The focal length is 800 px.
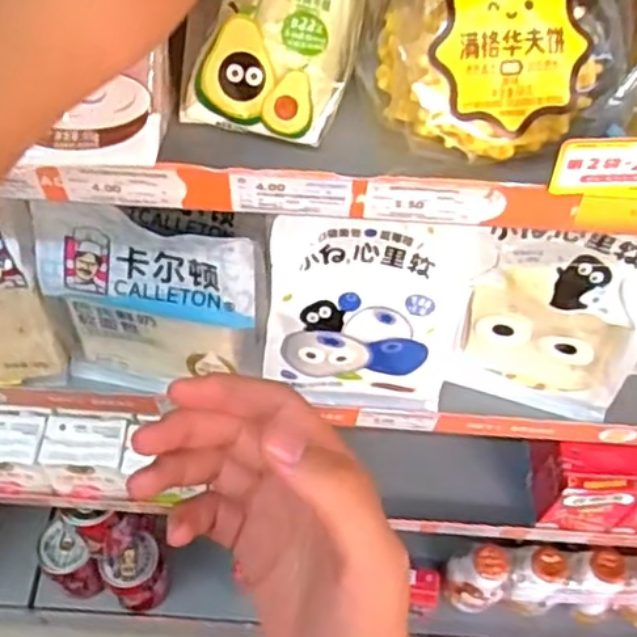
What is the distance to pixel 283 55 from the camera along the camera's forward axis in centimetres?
34.5

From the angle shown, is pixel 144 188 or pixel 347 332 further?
pixel 347 332

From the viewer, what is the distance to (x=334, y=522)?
0.919ft

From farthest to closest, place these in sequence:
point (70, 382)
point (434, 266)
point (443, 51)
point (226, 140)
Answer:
point (70, 382) > point (434, 266) > point (226, 140) > point (443, 51)

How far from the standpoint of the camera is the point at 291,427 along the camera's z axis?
332 millimetres

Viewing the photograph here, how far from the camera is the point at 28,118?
22.7cm

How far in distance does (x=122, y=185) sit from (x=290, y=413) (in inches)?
4.97

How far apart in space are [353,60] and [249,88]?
0.054m

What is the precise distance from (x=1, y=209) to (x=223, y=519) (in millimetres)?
240

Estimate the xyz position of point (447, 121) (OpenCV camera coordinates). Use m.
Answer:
(0.054, -0.083, 0.335)

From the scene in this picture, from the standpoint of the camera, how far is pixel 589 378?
0.543m

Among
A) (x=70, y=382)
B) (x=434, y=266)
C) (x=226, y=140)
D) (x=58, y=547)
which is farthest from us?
(x=58, y=547)

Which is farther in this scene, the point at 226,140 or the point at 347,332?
the point at 347,332

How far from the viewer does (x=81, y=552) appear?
815 millimetres

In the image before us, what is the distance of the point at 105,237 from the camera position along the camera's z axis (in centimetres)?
46.5

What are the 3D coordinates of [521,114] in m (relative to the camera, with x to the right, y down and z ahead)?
(0.086, -0.087, 0.341)

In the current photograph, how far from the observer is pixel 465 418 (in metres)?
0.545

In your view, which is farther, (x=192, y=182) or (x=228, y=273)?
(x=228, y=273)

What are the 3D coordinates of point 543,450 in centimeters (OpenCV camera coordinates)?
(19.3, 11.3, 70.4)

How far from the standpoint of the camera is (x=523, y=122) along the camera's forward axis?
0.343 meters

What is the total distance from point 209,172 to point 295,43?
0.221 feet

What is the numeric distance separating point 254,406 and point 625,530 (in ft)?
1.648

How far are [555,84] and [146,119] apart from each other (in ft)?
0.568
